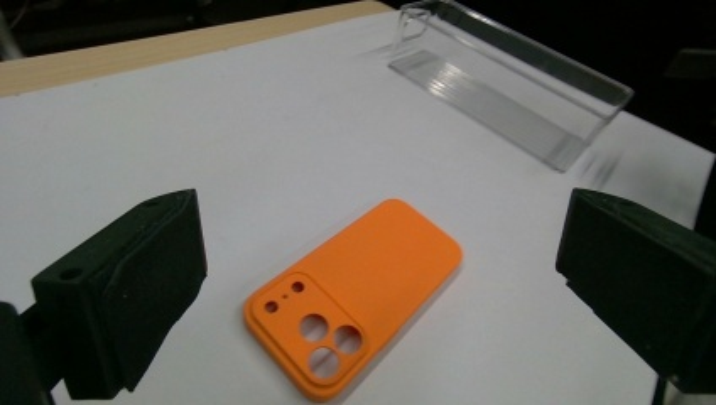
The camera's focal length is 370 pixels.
> To grasp the orange phone case, what opening width is needed?
Approximately 74 mm.
